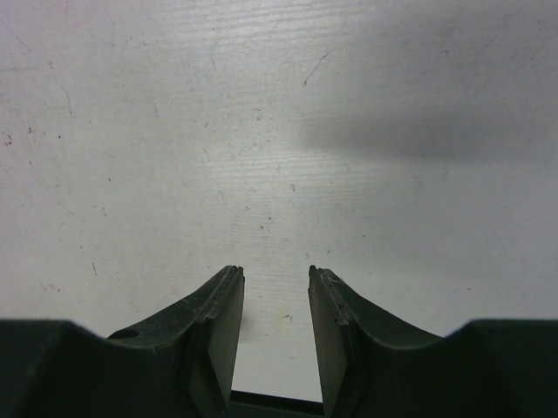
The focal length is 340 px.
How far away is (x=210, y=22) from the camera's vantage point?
0.20 meters

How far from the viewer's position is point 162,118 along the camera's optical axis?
232mm

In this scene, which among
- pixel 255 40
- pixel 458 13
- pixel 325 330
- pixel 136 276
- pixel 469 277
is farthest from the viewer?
pixel 136 276

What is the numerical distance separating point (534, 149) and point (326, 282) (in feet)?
0.53

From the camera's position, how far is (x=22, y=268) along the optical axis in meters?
0.34

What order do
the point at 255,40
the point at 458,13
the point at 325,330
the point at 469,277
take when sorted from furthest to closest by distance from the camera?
the point at 469,277 → the point at 255,40 → the point at 458,13 → the point at 325,330

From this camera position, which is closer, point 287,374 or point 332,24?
point 332,24

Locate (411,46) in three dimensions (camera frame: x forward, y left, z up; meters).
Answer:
(0.183, -0.072, 0.087)

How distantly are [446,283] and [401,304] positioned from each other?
0.119ft

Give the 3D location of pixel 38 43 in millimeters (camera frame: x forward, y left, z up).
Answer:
(227, 160, 110)

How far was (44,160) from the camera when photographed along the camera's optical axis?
0.886ft

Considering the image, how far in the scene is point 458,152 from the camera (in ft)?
0.66

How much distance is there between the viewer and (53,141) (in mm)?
260

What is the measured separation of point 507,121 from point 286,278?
0.18 m

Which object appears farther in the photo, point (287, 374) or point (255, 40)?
point (287, 374)

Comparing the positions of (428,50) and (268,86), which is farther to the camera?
(268,86)

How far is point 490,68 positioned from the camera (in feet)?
0.59

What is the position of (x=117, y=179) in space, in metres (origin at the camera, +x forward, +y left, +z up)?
(0.263, 0.123, 0.022)

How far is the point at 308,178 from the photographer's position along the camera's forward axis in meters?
0.23

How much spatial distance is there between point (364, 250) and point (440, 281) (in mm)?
58

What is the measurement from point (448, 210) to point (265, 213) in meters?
0.12

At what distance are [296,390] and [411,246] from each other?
19.0 cm

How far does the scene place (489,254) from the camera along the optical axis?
225mm
